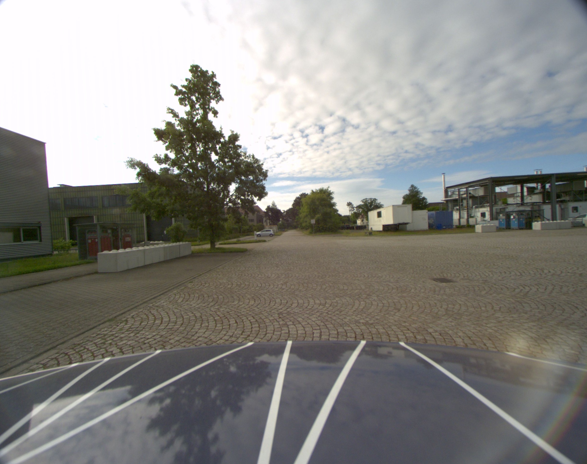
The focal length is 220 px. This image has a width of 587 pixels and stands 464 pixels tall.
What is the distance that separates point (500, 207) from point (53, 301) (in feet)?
136

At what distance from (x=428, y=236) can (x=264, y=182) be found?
18.4m

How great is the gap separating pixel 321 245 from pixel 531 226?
2726cm

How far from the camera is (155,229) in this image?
3642cm

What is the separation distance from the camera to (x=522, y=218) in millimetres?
26397

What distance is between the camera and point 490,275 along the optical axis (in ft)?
23.2

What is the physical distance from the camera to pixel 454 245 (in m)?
14.0

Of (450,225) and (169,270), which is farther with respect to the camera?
(450,225)

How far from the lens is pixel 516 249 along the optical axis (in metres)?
11.1

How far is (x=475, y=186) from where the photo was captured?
32.3 m

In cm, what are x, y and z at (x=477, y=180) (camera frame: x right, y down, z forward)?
(2648, -735, 3189)

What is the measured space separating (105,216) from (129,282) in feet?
127

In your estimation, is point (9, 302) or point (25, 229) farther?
point (25, 229)

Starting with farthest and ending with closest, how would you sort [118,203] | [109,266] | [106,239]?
[118,203]
[106,239]
[109,266]

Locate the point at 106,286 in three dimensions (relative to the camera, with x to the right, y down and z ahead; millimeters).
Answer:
(-6161, 1775, 7068)

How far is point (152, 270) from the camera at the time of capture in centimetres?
961

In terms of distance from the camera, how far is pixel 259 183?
1519 centimetres

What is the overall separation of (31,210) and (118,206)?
23821 mm

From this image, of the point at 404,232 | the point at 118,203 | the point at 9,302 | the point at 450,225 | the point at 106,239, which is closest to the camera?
the point at 9,302

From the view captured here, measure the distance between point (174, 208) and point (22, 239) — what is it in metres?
11.1

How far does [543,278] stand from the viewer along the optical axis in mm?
6287

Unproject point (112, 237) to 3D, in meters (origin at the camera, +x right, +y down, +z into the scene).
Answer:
(-12.12, 0.38, 14.36)

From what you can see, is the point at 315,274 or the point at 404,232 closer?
the point at 315,274
